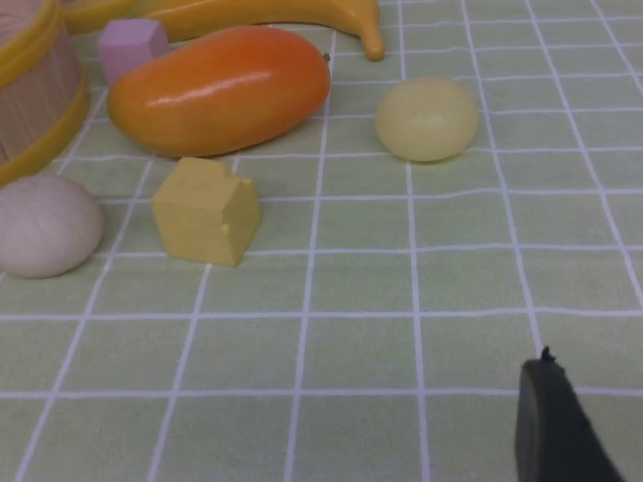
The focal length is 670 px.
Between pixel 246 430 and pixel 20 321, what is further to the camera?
pixel 20 321

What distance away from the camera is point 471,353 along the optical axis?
0.883 ft

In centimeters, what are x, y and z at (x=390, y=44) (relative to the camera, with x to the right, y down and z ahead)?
(4.9, -13.8, 47.0)

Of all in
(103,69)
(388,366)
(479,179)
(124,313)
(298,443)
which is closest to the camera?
(298,443)

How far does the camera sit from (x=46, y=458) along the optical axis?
0.25 meters

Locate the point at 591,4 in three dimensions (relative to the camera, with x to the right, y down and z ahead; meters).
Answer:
(0.199, -0.175, 0.488)

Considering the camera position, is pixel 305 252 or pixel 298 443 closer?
pixel 298 443

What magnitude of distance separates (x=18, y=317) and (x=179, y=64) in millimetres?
152

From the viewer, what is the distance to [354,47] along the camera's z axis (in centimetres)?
47.0

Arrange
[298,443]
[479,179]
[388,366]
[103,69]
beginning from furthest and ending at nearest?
1. [103,69]
2. [479,179]
3. [388,366]
4. [298,443]

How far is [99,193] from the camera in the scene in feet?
1.21

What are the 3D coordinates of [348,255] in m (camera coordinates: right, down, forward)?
(0.013, 0.007, 0.318)

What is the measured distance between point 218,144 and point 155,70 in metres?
0.05

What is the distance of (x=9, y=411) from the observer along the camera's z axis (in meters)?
0.27

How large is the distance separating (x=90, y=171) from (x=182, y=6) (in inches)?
6.36

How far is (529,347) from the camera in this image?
0.27m

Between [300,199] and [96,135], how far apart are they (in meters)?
0.14

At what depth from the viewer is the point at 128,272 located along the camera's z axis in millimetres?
322

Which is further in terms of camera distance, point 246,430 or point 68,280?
point 68,280

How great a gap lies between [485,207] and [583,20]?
0.22 meters

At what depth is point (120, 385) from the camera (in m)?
0.27

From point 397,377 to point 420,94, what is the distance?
0.522 feet

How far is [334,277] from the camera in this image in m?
0.31
